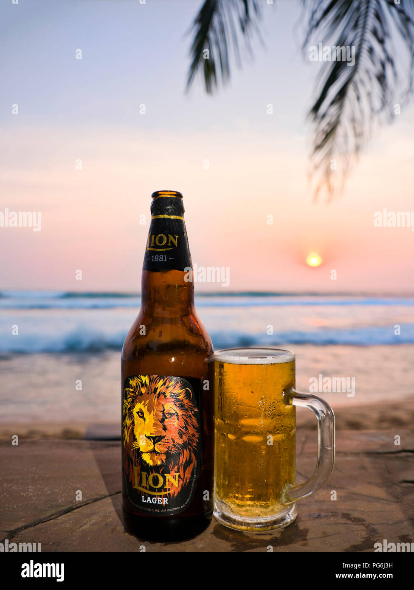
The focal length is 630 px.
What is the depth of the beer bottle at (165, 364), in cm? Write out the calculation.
Opposite edges: (167, 190), (165, 540)
Physical span ~ 29.0 cm
Apparent span = sqrt((167 - 165)**2 + (540 - 190)**2) = 350 px
Distance = focal length * physical span / apparent span = 630 * 29.0 / 350 = 52.2 cm
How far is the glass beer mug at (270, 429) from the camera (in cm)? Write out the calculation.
Opposite edges: (271, 348), (271, 530)
Physical span ~ 14.9 cm
Apparent span = 530 - 348 = 182 px
Distance = focal length * physical span / apparent span = 630 * 14.9 / 182 = 51.6 cm
